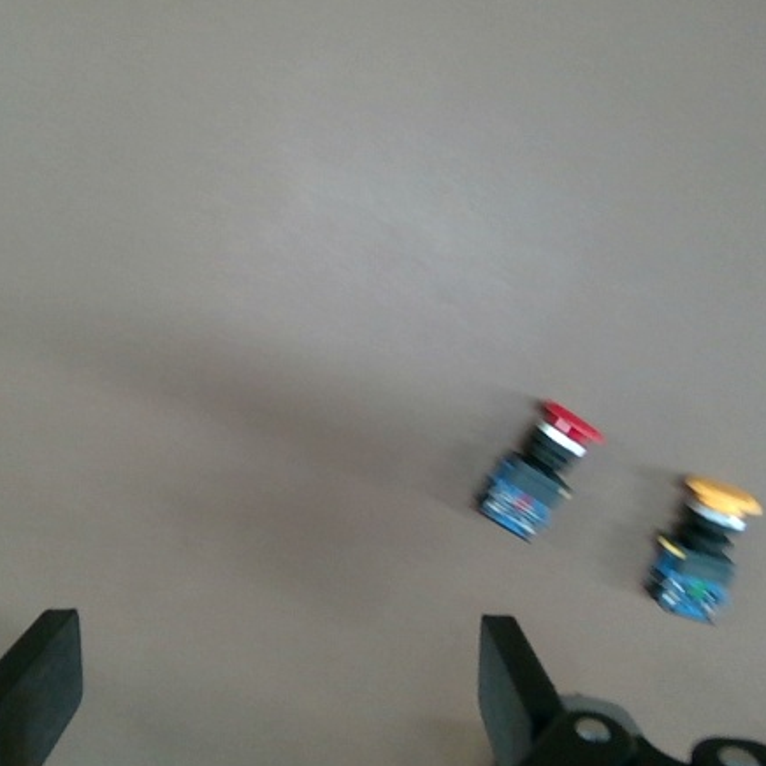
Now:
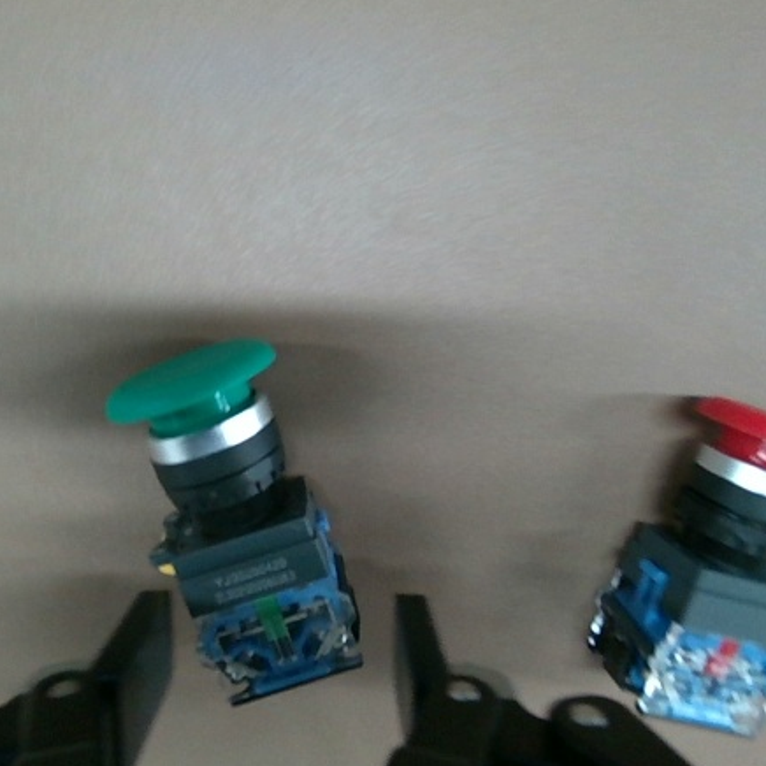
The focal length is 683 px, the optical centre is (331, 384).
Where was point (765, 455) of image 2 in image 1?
[560, 426]
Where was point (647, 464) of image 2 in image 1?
[520, 424]
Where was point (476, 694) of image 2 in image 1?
on the gripper
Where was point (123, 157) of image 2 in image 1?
[343, 240]
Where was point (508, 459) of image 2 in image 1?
[461, 404]
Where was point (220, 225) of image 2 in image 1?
[372, 276]
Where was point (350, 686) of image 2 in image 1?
[368, 483]
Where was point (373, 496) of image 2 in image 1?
[401, 403]
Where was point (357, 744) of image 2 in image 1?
[363, 511]
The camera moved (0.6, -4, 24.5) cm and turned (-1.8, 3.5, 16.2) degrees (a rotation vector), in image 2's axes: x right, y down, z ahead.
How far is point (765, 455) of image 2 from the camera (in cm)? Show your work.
In image 1: (560, 426)
Lens distortion: small
Corrected for the turn = (560, 426) rotated by (1.8, -3.5, -16.2) degrees = (515, 346)
Parallax in x = 515 - 765 = -250 px
Pixels from centre = 515 - 331 = 184 px
Depth = (focal length × move right - pixels from centre × move ahead) / parallax = (683 × 0.6 - 184 × 24.5) / (-250) = (409.8 - 4508) / (-250) = -4098.2 / (-250) = 16.4 cm
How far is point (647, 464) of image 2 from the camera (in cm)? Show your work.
In image 1: (520, 424)
Lens distortion: small
Corrected for the turn = (520, 424) rotated by (1.8, -3.5, -16.2) degrees = (477, 355)
Parallax in x = 477 - 647 = -170 px
Pixels from centre = 477 - 331 = 146 px
Depth = (focal length × move right - pixels from centre × move ahead) / parallax = (683 × 0.6 - 146 × 24.5) / (-170) = (409.8 - 3577) / (-170) = -3167.2 / (-170) = 18.6 cm
